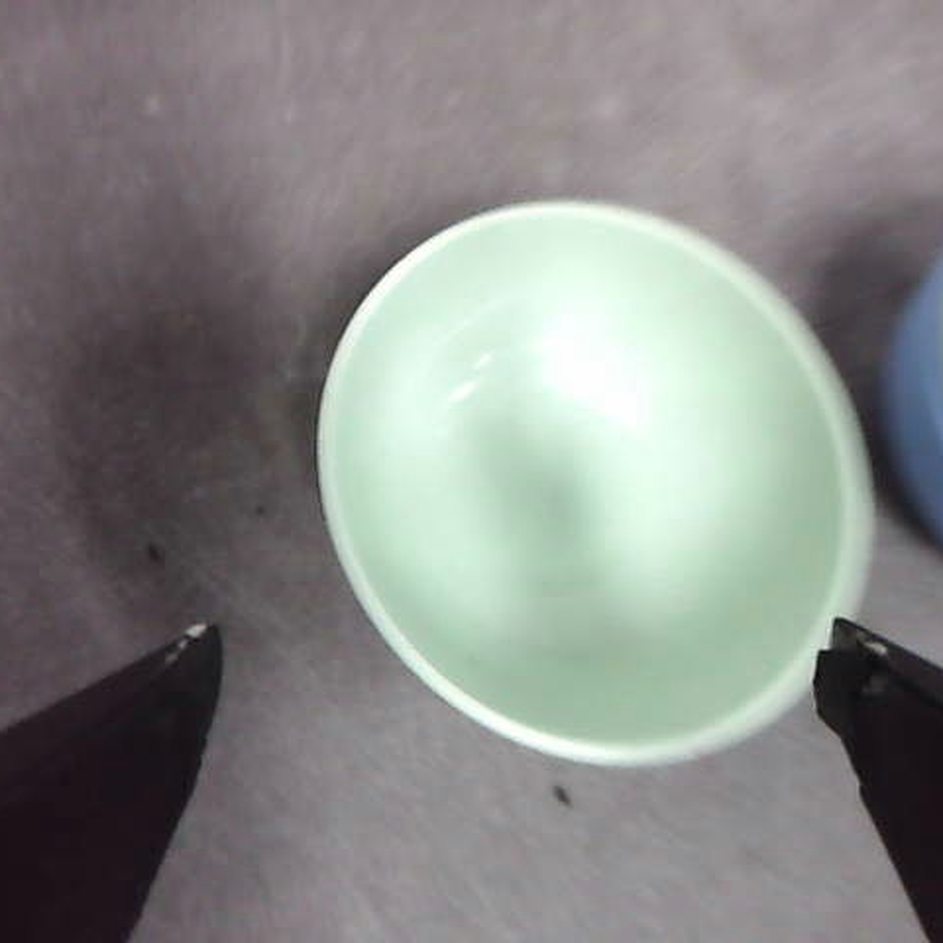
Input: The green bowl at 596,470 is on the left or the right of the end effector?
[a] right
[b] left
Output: a
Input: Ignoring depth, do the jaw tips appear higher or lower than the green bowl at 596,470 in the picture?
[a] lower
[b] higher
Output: a
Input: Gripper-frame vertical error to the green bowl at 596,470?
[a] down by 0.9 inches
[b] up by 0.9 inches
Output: a
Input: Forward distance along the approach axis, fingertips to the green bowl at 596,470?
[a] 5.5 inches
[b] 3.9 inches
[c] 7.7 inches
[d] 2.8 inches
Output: a
